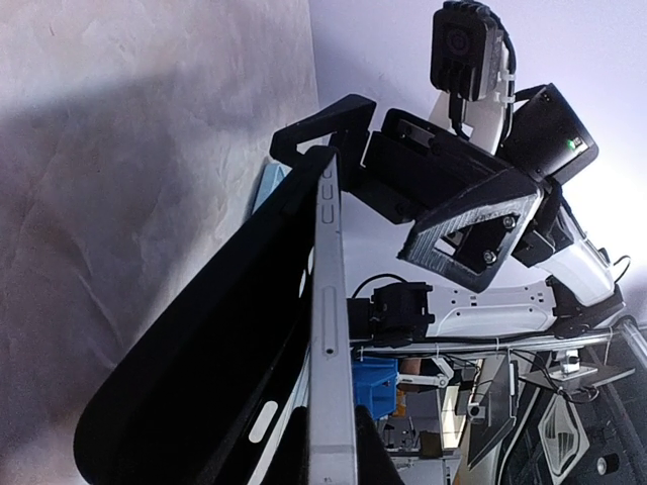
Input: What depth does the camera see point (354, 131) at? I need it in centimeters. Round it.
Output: 22 cm
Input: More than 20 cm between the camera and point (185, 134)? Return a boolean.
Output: false
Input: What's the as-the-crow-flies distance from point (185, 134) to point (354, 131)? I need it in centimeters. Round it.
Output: 10 cm
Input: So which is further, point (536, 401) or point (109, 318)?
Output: point (536, 401)
